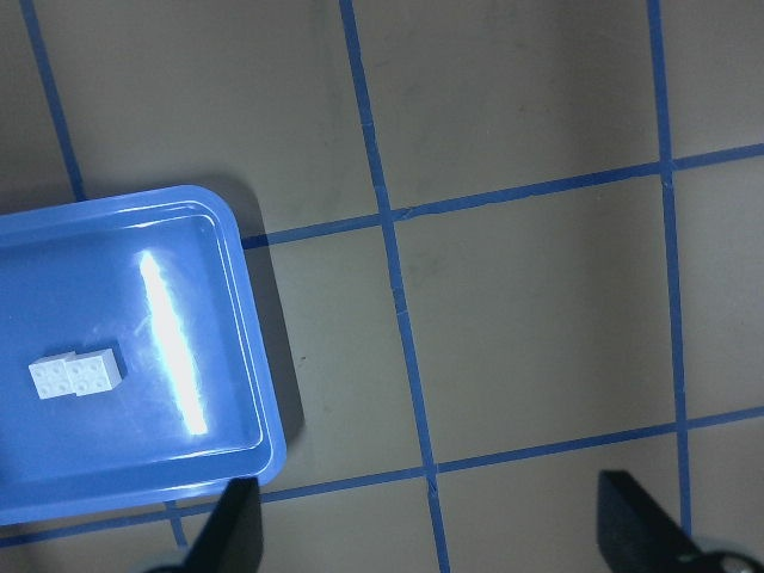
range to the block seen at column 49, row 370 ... 0.470 metres.
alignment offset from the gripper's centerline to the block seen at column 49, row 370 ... Left: 0.297 metres; down: 0.048 metres.
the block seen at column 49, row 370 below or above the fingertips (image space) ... Above.
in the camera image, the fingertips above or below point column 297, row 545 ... Above.
